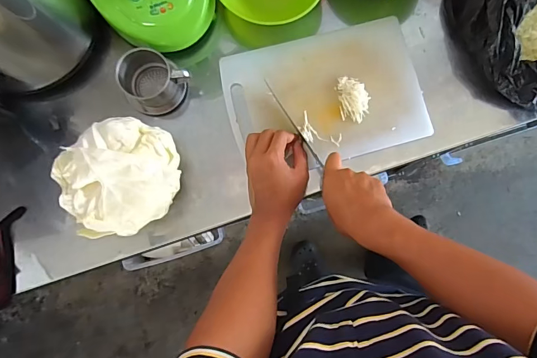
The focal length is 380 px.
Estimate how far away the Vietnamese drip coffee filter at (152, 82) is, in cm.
58.7
